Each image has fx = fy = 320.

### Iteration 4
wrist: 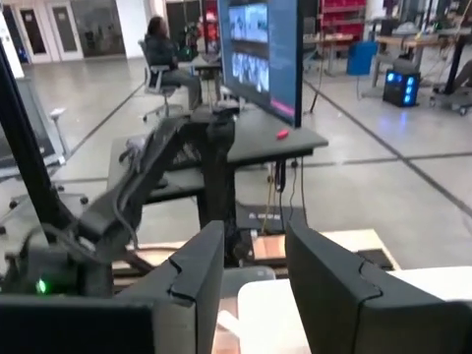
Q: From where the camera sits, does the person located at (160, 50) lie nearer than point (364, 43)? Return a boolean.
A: true
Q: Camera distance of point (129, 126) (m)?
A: Roughly 4.31 metres.
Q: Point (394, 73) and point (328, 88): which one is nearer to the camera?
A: Point (394, 73), by the look of it.

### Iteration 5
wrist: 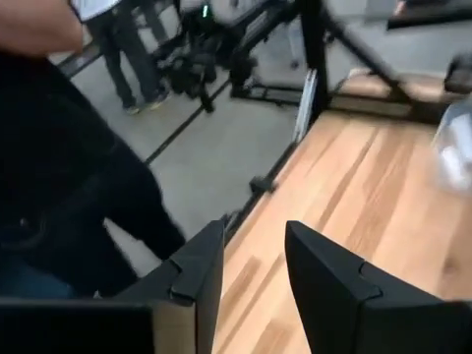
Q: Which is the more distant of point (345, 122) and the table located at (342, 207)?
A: It would be point (345, 122).
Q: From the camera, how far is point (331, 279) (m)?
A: 0.07 metres.
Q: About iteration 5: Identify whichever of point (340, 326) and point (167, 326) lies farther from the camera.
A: Point (340, 326) is deeper.
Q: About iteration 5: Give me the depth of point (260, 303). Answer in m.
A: About 0.50 metres.
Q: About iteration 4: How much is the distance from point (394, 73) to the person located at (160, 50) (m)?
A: It comes to 3.25 metres.
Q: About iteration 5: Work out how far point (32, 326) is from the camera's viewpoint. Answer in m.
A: It's 0.03 metres away.
